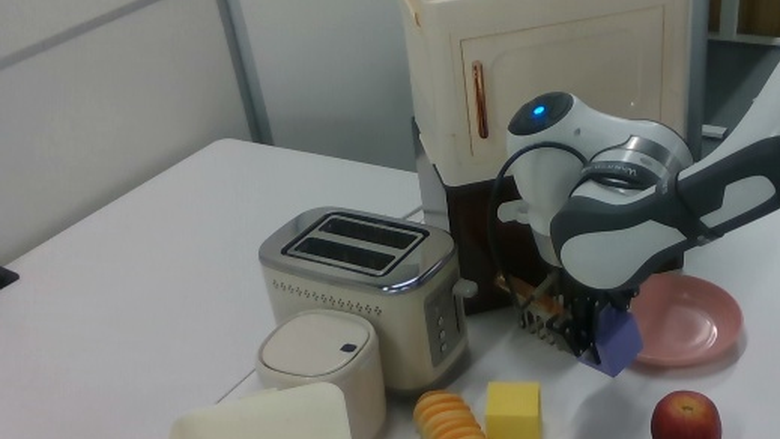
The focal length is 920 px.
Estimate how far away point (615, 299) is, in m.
1.057
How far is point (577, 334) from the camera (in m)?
1.072
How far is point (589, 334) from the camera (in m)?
1.049
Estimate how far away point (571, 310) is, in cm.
102.7
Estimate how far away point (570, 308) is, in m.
1.029
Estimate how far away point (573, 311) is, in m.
1.023
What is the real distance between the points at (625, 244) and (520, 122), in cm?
17.2
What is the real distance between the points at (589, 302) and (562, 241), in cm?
23.2
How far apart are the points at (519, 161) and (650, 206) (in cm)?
17.3
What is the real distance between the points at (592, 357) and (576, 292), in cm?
11.6
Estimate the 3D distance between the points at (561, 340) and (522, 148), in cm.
26.3
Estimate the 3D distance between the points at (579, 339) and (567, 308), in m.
0.055
